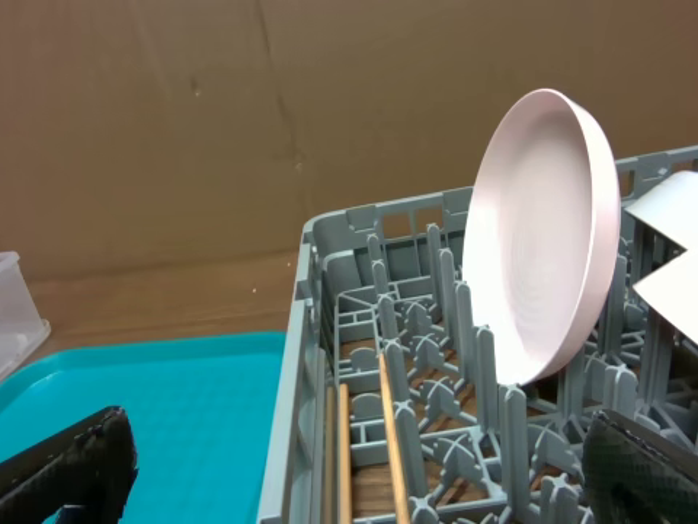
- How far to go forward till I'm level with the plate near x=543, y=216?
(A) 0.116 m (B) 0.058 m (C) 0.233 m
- C
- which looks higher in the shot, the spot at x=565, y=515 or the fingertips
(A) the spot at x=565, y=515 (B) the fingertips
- B
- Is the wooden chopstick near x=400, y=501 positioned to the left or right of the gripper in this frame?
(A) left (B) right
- B
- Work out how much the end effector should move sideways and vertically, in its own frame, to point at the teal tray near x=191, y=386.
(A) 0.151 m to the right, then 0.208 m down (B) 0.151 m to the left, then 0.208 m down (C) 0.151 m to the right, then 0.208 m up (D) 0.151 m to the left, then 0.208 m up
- B
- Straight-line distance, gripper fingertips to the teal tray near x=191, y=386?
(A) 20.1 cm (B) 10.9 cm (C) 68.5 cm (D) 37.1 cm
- D
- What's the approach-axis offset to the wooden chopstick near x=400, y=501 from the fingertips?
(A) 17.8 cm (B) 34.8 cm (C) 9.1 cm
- C
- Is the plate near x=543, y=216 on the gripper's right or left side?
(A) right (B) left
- A
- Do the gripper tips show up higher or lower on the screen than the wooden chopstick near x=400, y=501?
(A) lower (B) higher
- B
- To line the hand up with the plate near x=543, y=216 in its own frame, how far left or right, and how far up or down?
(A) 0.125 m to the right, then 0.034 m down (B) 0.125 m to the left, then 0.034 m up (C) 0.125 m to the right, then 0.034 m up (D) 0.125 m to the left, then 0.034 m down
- A
